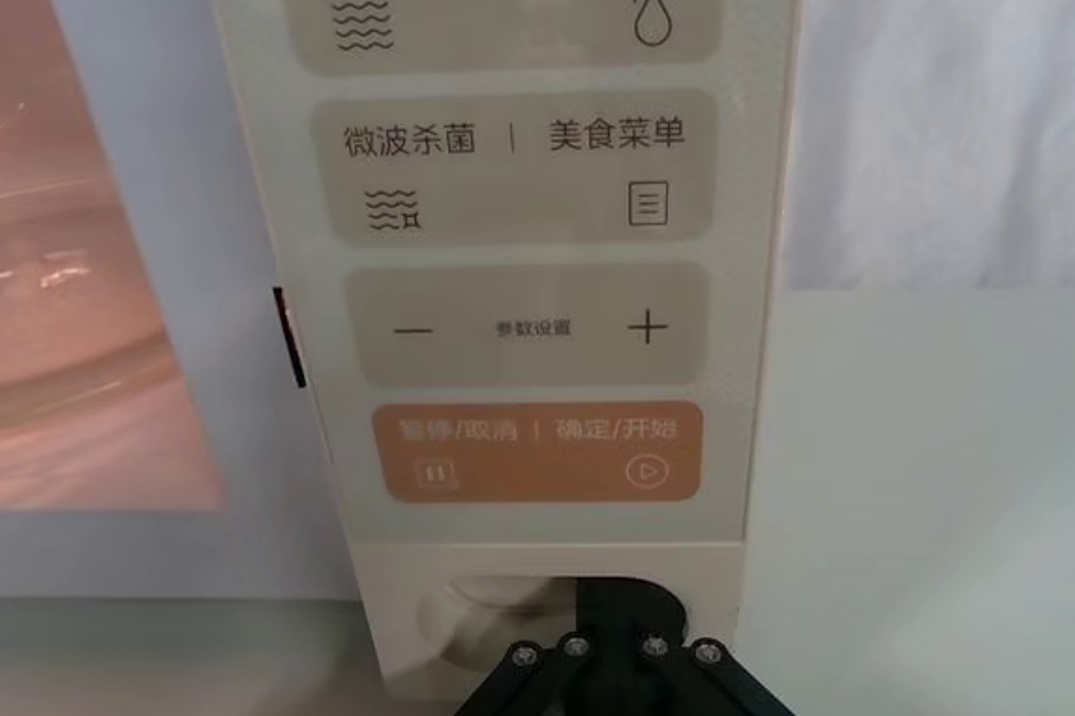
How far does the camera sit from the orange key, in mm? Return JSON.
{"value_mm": 135}
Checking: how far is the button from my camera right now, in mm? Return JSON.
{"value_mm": 159}
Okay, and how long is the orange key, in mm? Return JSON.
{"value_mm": 59}
